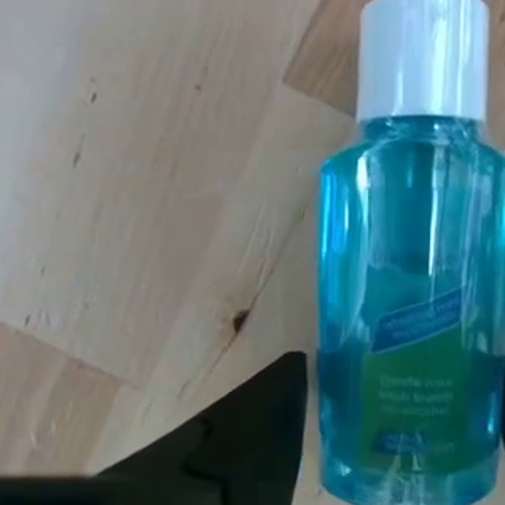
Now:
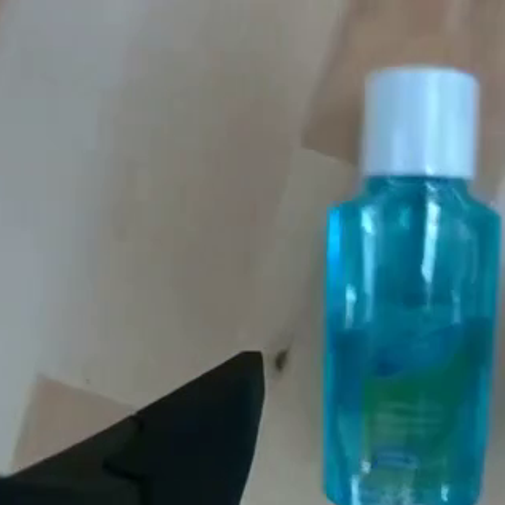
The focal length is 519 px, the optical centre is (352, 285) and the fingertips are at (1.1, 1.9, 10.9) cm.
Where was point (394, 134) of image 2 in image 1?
[396, 69]
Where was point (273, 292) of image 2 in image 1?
[239, 244]
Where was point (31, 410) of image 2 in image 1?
out of view
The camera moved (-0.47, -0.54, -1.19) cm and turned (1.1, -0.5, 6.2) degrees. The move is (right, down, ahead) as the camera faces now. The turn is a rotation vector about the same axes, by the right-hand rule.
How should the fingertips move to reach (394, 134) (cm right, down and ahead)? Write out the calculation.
Same point in image 1: (396, 69)
Lens distortion: small
With the camera's turn undone = (396, 69) rotated by (-1.1, 0.5, -6.2) degrees = (377, 77)
Disparity in y = 77 - 134 = -57 px
Pixels from centre = 77 - 285 = -208 px
Depth = (focal length · move down - pixels from centre · move ahead) / disparity = (519 · (-0.54) - (-208) · (-1.19)) / (-57) = (-280.26 - 247.52) / (-57) = -527.78 / (-57) = 9.3 cm
Right of the camera = (x - centre x) · depth / focal length = (394 - 352) · 9.3 / 519 = 0.8 cm
Down from the camera = (y - centre y) · depth / focal length = (134 - 285) · 9.3 / 519 = -2.7 cm
Offset = (right, down, depth) - fingertips = (0.8, -2.7, 9.3) - (1.1, 1.9, 10.9) = (-0.3, -4.6, -1.6) cm
If I closed now, would that point be between the fingertips? no
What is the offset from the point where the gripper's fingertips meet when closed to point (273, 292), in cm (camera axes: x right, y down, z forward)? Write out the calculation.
Same point in image 1: (239, 244)
Lens distortion: small
With the camera's turn undone = (239, 244) rotated by (-1.1, 0.5, -6.2) degrees = (241, 266)
Disparity in x = 241 - 273 = -32 px
Pixels from centre = 241 - 352 = -111 px
Depth = (focal length · move right - pixels from centre · move ahead) / disparity = (519 · (-0.47) - (-111) · (-1.19)) / (-32) = (-243.93 - 132.09) / (-32) = -376.02 / (-32) = 11.8 cm
Right of the camera = (x - centre x) · depth / focal length = (273 - 352) · 11.8 / 519 = -1.8 cm
Down from the camera = (y - centre y) · depth / focal length = (292 - 285) · 11.8 / 519 = 0.2 cm
Offset = (right, down, depth) - fingertips = (-1.8, 0.2, 11.8) - (1.1, 1.9, 10.9) = (-2.9, -1.7, 0.9) cm
If I closed now, would that point be between the fingertips? maybe
